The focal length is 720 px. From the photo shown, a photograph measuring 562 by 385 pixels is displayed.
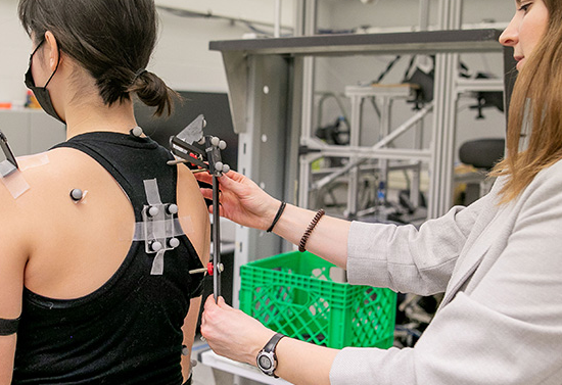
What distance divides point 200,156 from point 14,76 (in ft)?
11.5

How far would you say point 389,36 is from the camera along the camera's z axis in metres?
1.45

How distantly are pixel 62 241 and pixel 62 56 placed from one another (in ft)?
0.91

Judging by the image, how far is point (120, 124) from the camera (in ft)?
3.58

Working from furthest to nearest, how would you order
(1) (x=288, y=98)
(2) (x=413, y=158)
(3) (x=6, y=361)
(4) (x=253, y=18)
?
1. (4) (x=253, y=18)
2. (2) (x=413, y=158)
3. (1) (x=288, y=98)
4. (3) (x=6, y=361)

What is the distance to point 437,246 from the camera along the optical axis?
1.33m

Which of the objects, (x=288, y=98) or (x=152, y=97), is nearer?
(x=152, y=97)

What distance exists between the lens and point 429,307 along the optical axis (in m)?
3.06

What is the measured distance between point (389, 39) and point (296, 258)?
1.95 ft

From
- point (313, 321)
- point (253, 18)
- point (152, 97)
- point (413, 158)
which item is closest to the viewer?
point (152, 97)

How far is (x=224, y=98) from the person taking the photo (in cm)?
344

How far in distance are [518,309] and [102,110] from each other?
2.09 feet

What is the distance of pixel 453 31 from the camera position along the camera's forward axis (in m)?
1.36

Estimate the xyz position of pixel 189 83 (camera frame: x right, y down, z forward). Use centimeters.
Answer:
(-73, -87, 573)

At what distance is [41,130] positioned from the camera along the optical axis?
3616mm

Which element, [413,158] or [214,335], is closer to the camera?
[214,335]

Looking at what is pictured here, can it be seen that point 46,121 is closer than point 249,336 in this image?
No

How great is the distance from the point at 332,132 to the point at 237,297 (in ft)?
17.1

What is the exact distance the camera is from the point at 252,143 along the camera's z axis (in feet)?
5.61

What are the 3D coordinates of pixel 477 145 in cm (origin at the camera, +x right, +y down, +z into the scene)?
(103, -25, 397)

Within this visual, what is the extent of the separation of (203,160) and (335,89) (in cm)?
748

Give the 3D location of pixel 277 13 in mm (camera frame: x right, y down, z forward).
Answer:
(-30, -1097, 4494)

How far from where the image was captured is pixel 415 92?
424cm
